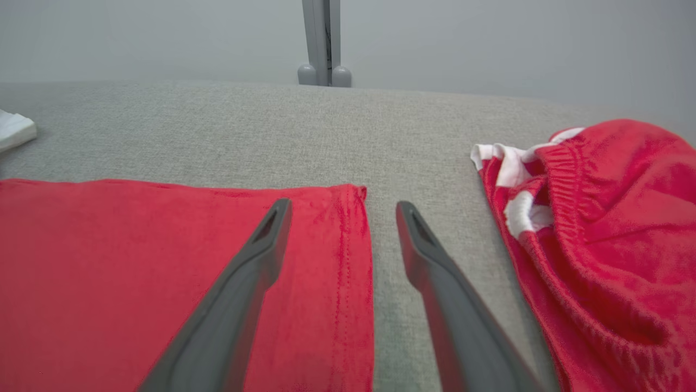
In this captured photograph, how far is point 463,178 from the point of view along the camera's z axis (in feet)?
0.586

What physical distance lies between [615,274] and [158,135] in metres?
0.293

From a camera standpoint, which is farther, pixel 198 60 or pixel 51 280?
pixel 198 60

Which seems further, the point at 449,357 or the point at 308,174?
the point at 308,174

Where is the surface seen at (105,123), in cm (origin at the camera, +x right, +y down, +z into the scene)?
(-20.7, -5.9, 22.0)

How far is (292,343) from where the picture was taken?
11.2 centimetres

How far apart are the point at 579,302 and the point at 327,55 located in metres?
0.545

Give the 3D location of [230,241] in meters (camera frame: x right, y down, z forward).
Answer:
(-0.062, 0.026, 0.141)

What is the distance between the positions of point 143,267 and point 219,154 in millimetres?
90

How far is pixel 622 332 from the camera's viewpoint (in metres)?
0.090

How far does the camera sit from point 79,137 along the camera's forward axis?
0.680 ft

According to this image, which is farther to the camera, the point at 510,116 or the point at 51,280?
the point at 510,116

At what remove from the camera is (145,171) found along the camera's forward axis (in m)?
0.180

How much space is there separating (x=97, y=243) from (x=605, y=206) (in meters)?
0.262

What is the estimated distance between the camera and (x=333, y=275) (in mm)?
130

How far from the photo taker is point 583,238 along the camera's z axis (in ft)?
0.415

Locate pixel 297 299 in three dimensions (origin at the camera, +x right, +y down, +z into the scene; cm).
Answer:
(-2.3, 4.9, 12.3)

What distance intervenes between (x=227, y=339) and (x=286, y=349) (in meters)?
0.063

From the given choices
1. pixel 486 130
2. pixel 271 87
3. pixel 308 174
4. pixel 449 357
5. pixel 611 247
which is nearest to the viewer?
pixel 449 357

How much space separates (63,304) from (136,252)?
1.50 inches

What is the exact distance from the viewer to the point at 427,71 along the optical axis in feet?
1.684

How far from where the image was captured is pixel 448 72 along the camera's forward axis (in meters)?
0.509

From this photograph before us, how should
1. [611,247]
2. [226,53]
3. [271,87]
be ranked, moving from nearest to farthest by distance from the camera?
[611,247]
[271,87]
[226,53]
